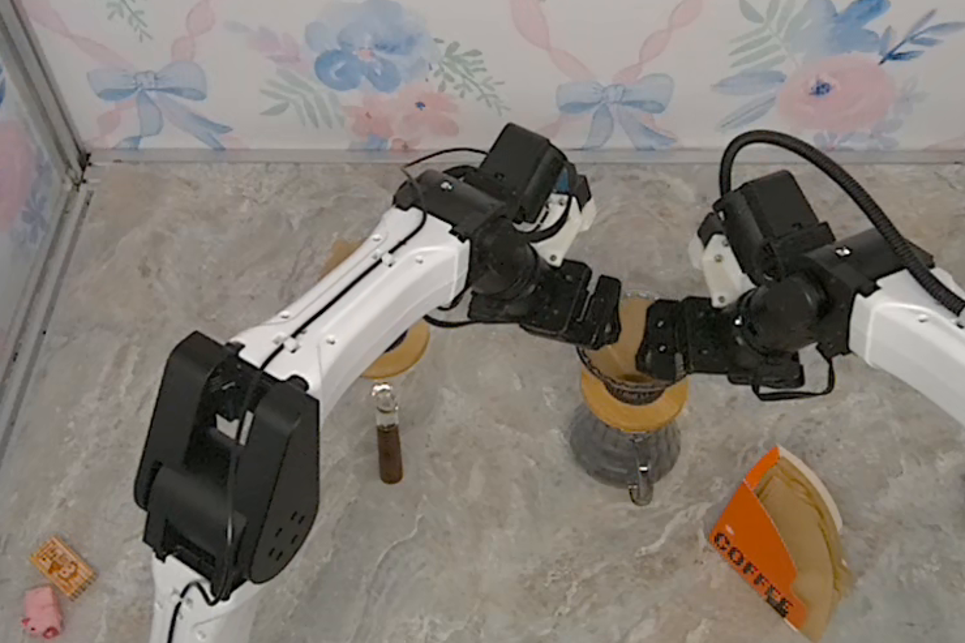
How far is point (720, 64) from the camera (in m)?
1.186
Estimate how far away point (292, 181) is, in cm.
122.6
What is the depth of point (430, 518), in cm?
93.7
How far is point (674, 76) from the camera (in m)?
1.206
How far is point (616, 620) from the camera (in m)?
0.875
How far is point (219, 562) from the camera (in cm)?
55.1
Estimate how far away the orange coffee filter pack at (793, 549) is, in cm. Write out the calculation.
Opposite edges: (751, 591), (835, 507)
Physical size ≈ 10.8 cm
Size in the image = √((835 - 751)² + (591 - 507)²) = 119 px
Focal length ≈ 970 px
Depth = focal length × physical size / size in the image = 970 × 10.8 / 119 = 88.0 cm
